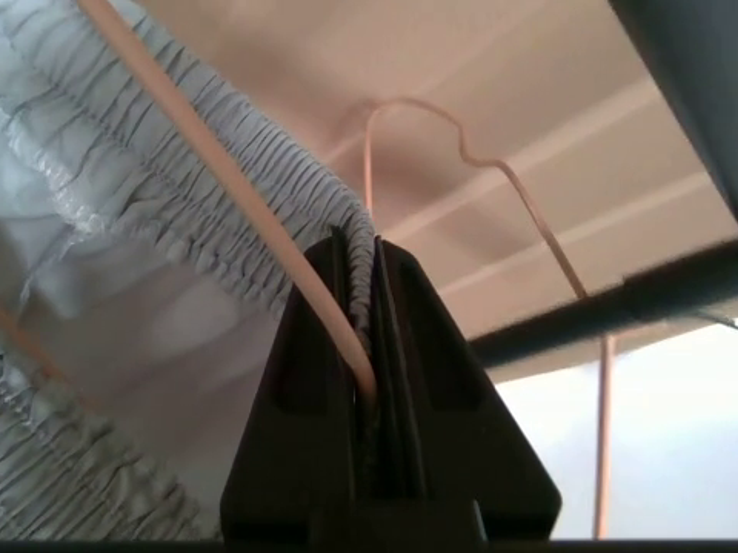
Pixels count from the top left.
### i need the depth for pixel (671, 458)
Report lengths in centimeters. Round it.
Approximately 79 cm.

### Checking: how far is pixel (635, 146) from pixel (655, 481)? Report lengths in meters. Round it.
That's roughly 0.55 m.

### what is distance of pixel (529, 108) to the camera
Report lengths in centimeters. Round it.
Roughly 47 cm.

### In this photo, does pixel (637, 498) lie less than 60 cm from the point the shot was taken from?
Nope

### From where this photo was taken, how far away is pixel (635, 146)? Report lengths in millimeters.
525 mm.

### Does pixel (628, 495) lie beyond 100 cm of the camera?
Nope

